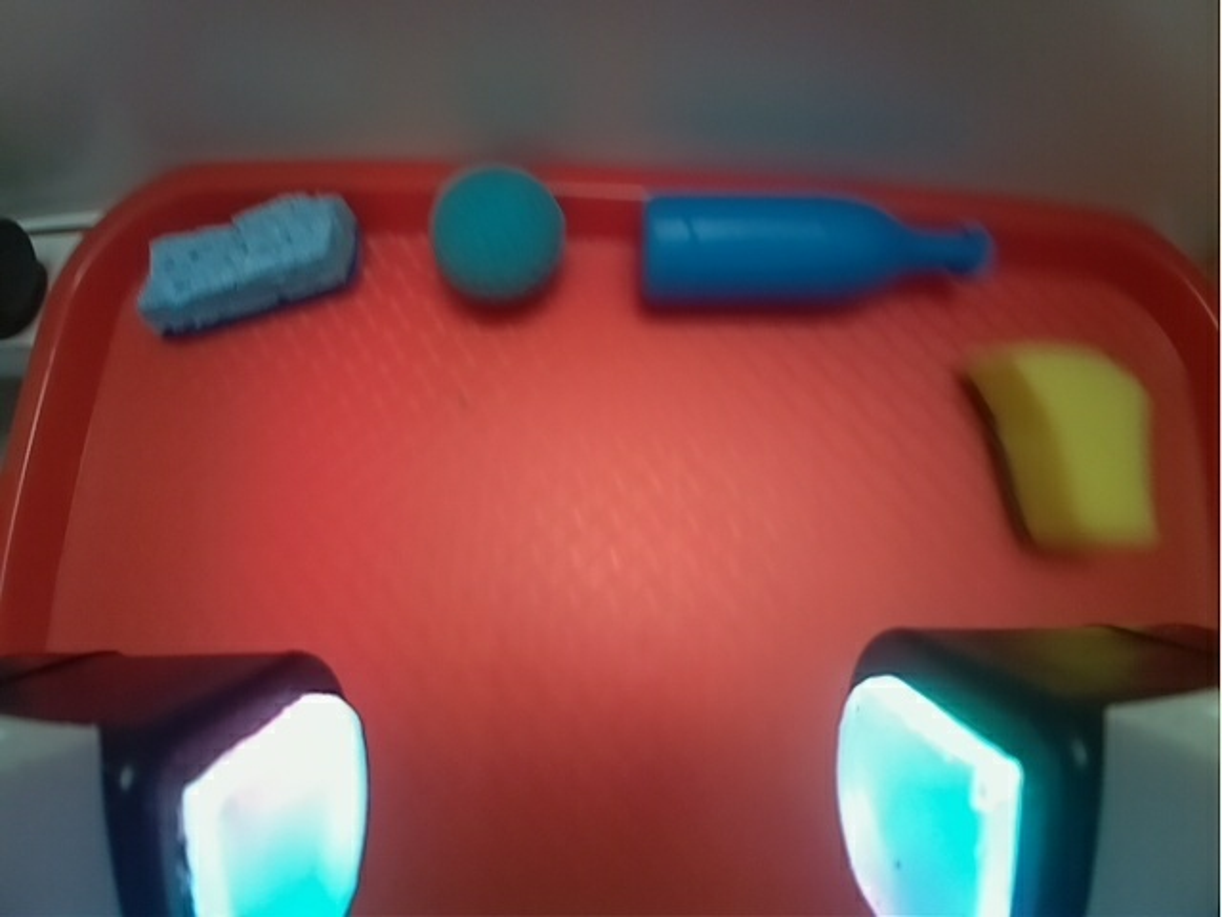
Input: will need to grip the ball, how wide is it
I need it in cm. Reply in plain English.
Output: roughly 4.1 cm
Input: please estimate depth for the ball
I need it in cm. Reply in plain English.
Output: Estimated at 19.4 cm.
